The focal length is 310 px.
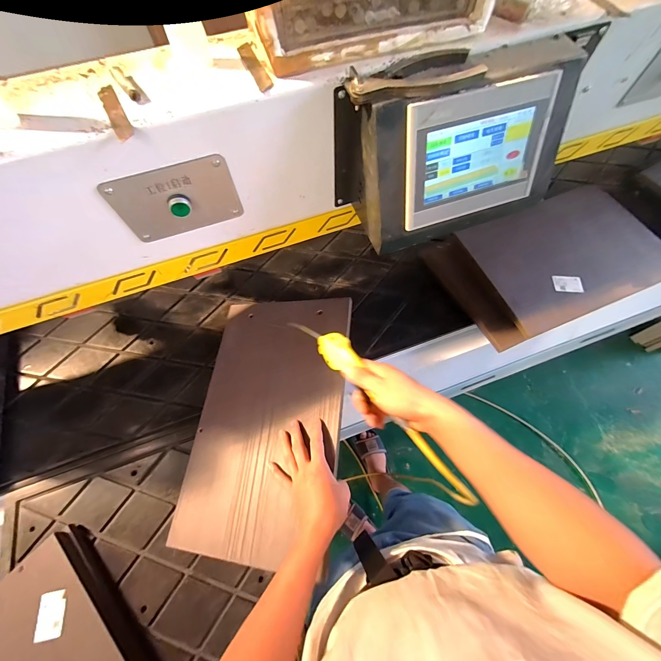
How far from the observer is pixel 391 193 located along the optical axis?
40.9 cm

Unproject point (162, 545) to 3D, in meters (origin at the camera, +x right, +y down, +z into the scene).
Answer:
(-0.310, 0.396, 0.568)

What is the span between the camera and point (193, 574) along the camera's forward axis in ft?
1.792

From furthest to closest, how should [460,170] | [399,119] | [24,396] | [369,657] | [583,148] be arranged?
[24,396] → [583,148] → [460,170] → [399,119] → [369,657]

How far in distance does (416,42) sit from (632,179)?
36.78 inches

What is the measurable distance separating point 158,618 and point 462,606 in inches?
20.37

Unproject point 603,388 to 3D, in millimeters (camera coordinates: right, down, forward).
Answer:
(1386, 296, 1562)

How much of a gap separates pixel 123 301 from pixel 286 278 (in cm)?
41.7

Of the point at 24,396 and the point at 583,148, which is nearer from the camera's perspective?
the point at 583,148

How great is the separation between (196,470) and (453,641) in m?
0.482

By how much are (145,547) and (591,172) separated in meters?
1.486

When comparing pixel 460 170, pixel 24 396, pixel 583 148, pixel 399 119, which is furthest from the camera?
pixel 24 396

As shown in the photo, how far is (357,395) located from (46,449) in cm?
67.9

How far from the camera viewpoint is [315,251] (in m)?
0.840

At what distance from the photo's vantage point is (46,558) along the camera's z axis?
52.8 cm

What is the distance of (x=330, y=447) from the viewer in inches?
20.89

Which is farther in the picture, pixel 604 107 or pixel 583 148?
pixel 583 148

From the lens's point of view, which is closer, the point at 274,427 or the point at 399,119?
the point at 399,119

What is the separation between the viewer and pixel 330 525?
17.36 inches

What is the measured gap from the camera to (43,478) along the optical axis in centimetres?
62.7

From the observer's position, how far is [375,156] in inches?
14.86

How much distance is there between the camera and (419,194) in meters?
0.412

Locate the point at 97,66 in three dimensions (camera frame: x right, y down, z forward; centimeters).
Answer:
(-27.6, -31.3, 36.5)
